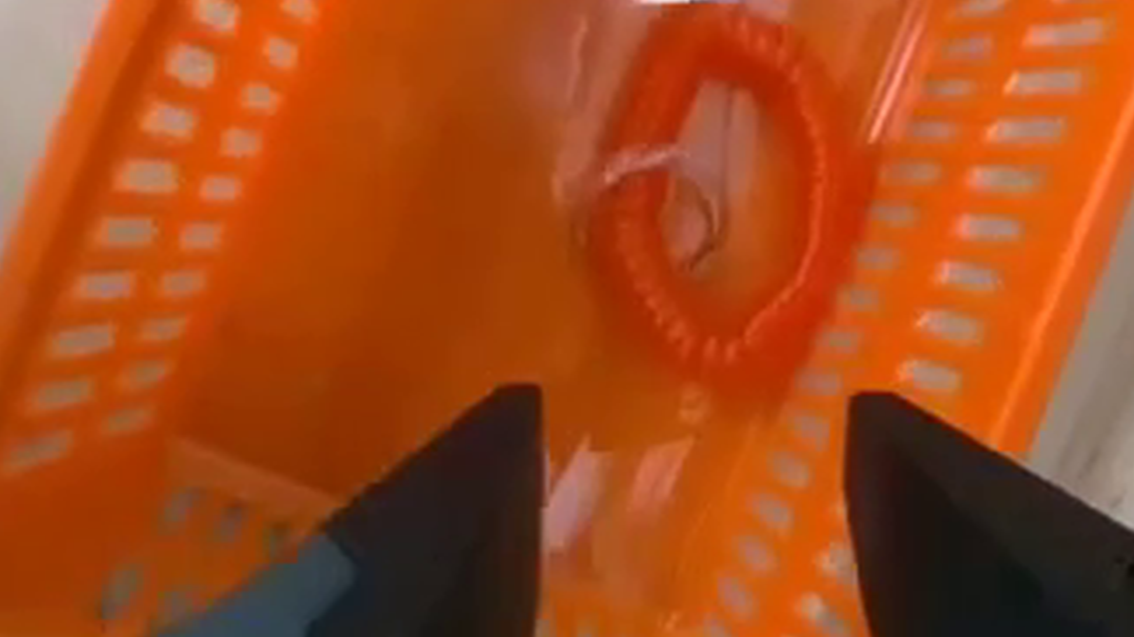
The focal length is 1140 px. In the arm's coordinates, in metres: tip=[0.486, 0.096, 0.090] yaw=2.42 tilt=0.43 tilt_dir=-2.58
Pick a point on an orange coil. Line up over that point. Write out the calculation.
Orange coil: at (719, 211)
Going straight down, the gripper lands at: (626, 400)
Offset right in the image ≈ 0.015 m
Offset up in the image ≈ 0.029 m
Image right, in the arm's axes = (cos(yaw), sin(yaw)) = (cos(2.42), sin(2.42)) = (-0.751, 0.661)
Image up, in the arm's axes = (-sin(yaw), cos(yaw)) = (-0.661, -0.751)
Move = offset right × image right + offset up × image up = 0.015 × (-0.751, 0.661) + 0.029 × (-0.661, -0.751) = (-0.030, -0.012) m
New position = tip + move = (0.486, 0.096) + (-0.030, -0.012) = (0.456, 0.084) m
Distance to move = √((-0.030)² + (-0.012)²) = 0.032 m
Lined up before moving (within 0.02 m)? 0.032 ≥ 0.02, so no
